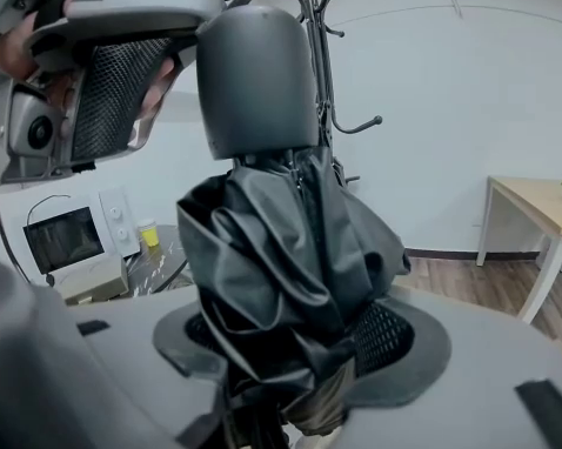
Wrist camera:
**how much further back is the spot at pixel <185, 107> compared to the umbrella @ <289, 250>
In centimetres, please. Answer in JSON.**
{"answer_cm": 93.7}

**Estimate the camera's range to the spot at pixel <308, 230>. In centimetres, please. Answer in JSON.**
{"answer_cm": 7.5}

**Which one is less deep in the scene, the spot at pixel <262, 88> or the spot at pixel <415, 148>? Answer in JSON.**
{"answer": "spot at pixel <262, 88>"}

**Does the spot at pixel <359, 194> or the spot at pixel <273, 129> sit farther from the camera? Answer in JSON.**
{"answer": "spot at pixel <359, 194>"}

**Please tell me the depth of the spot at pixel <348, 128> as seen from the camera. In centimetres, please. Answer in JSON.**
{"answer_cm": 123.3}

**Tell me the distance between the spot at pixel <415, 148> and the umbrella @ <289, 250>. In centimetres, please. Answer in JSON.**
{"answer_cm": 147.4}

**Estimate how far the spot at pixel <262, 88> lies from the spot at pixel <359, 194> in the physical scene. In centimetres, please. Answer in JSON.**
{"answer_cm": 152.2}

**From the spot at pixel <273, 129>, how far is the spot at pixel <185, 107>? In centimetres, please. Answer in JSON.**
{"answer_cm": 137.5}

